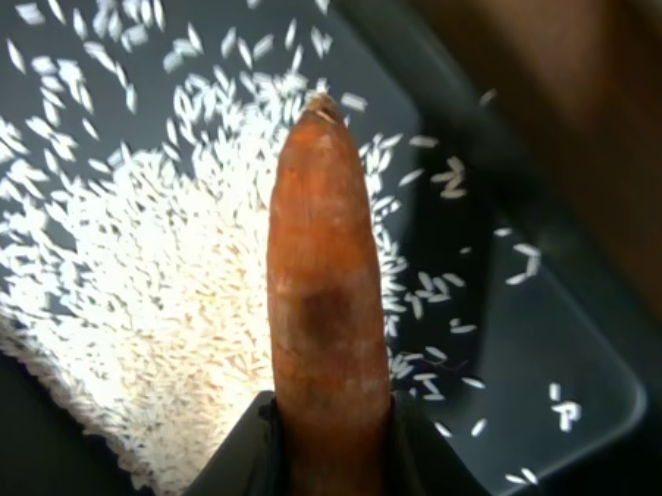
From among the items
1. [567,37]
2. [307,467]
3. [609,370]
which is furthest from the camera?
[609,370]

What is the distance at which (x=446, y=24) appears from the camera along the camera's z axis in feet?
0.42

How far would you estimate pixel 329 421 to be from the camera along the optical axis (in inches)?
3.11

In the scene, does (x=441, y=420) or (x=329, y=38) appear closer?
(x=329, y=38)

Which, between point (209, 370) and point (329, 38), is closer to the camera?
point (329, 38)

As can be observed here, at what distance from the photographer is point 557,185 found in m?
0.13

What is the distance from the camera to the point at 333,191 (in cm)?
8.3

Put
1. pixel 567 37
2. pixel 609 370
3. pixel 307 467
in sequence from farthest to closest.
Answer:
pixel 609 370 > pixel 567 37 > pixel 307 467

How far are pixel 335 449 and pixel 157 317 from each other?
0.341ft

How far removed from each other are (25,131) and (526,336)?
0.17 metres

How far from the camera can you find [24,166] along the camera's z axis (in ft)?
0.51

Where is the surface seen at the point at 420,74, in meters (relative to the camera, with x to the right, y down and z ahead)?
(0.024, -0.048, 0.130)

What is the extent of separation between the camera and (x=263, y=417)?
0.260 ft

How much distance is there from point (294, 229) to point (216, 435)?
0.12 m

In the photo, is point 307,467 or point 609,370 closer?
point 307,467

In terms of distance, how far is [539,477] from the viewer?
0.16 meters

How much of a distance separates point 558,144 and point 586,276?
0.04 metres

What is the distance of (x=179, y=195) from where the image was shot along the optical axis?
15.0 cm

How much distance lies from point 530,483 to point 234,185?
0.14 metres

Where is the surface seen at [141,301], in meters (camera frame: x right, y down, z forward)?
(-0.065, 0.018, 0.162)

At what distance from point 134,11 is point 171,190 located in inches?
2.08

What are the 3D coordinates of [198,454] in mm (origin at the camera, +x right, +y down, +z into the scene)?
(-49, 76, 175)

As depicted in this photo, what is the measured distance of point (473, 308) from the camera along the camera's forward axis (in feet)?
0.48
